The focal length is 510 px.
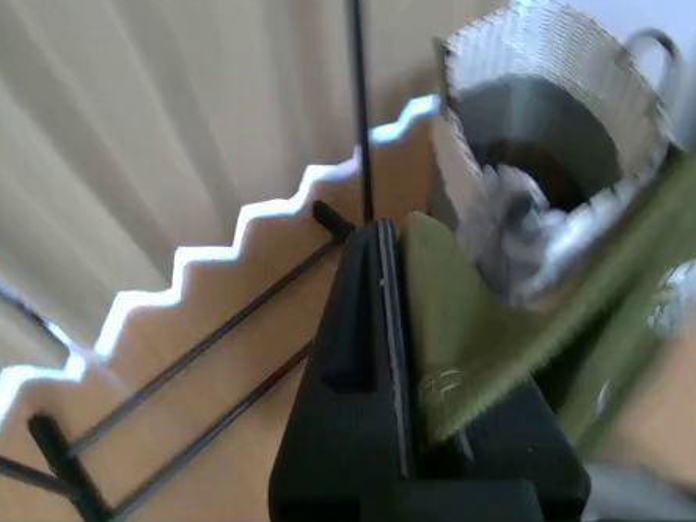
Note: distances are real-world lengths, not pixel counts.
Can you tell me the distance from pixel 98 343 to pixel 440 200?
77.6 centimetres

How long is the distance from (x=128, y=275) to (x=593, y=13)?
47.68 inches

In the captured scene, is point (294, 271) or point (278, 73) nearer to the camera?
point (278, 73)

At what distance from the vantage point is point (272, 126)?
40.35 inches

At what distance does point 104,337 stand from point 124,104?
54.1 cm

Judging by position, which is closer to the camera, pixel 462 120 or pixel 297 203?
pixel 462 120

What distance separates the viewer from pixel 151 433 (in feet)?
3.271

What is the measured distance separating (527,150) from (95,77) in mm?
869

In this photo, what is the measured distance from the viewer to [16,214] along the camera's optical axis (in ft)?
2.691

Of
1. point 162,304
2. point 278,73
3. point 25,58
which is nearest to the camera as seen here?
point 25,58

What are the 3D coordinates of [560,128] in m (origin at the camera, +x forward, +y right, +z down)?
(1.054, 0.440, -0.278)

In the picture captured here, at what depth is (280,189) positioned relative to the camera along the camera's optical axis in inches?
46.28

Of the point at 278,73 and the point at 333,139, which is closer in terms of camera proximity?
the point at 278,73

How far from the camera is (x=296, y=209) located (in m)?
1.251

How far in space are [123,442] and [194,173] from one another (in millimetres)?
536

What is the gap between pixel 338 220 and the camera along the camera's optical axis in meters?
1.199

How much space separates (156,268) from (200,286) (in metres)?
0.111

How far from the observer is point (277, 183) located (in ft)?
3.802

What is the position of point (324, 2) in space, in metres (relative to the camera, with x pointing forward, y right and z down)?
(0.902, -0.043, -0.459)

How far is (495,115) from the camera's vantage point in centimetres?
108.5

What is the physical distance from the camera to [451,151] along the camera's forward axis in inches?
31.87

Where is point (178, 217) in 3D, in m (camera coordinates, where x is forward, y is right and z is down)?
(1.039, -0.345, -0.089)

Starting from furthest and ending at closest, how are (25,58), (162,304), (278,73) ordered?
1. (162,304)
2. (278,73)
3. (25,58)
